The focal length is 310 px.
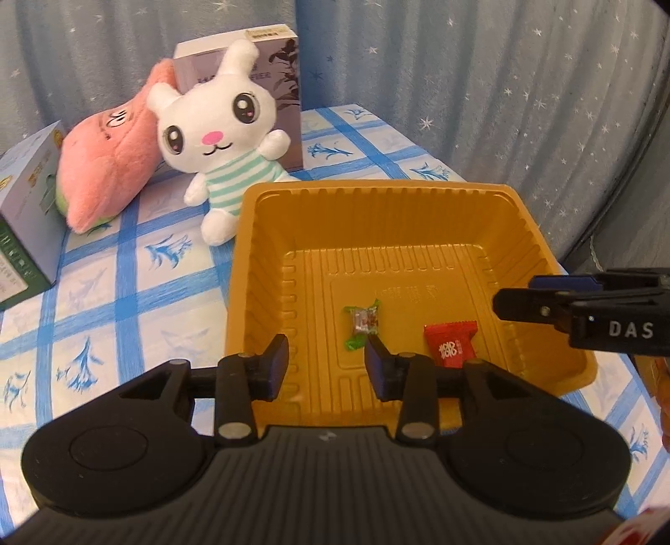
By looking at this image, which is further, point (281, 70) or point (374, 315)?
point (281, 70)

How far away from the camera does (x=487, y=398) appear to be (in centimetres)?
6.8

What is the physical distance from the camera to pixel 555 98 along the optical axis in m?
0.576

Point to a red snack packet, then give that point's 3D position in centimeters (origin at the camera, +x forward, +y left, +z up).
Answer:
(452, 343), at (22.5, -9.8, -6.1)

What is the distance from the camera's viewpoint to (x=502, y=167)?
764 millimetres

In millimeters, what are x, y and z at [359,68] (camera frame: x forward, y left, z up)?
(518, -62, 382)

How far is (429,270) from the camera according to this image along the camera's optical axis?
11.73 inches

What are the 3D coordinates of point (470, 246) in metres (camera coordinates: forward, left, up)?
(0.316, -0.156, 0.021)

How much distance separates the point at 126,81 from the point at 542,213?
129.8 centimetres

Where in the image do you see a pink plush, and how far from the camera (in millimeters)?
[109, 154], 282 millimeters

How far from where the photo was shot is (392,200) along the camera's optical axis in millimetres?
279

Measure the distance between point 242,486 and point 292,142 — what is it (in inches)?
14.87

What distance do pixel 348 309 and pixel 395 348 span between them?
0.172ft

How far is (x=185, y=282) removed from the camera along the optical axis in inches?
11.27

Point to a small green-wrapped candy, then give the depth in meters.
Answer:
(362, 324), 0.244 meters

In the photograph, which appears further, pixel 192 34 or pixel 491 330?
pixel 192 34

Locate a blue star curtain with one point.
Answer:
[502, 84]

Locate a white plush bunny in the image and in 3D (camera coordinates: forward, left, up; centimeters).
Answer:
(221,125), at (24.7, 9.4, 12.4)

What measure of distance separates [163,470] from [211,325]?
227mm

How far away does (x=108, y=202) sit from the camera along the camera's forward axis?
29.0 cm

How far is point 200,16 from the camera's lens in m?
0.337

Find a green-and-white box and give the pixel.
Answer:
(25,218)

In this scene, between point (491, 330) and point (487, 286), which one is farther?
point (487, 286)
